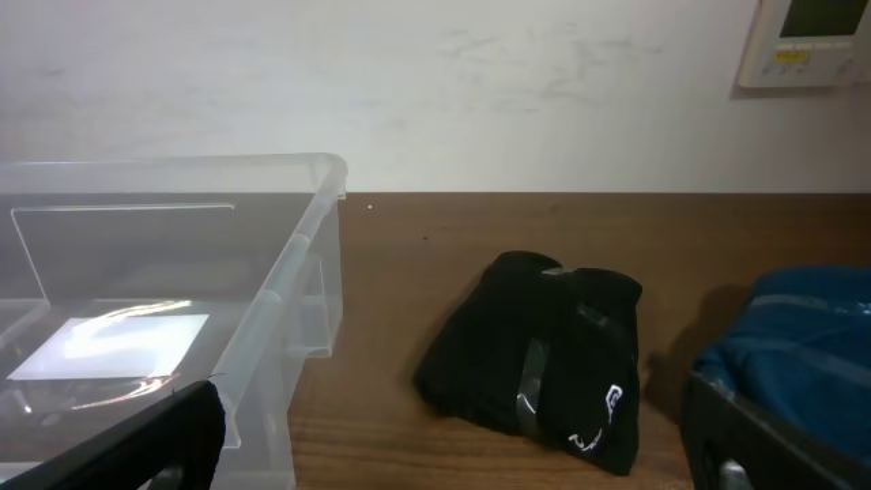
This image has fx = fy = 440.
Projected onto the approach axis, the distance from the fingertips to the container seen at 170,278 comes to 27.7 cm.
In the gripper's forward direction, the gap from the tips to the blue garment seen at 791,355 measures 14.3 cm.
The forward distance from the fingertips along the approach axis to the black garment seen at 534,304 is 19.8 cm.
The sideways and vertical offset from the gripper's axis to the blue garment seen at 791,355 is 21.7 cm to the right and 10.1 cm down.
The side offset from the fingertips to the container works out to 24.0 cm to the left.
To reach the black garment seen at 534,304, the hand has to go right.
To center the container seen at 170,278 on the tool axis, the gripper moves 24.0 cm to the left and 12.4 cm down.
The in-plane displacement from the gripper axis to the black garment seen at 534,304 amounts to 7.2 cm to the right and 9.9 cm down.
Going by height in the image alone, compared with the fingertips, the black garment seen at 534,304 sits higher.
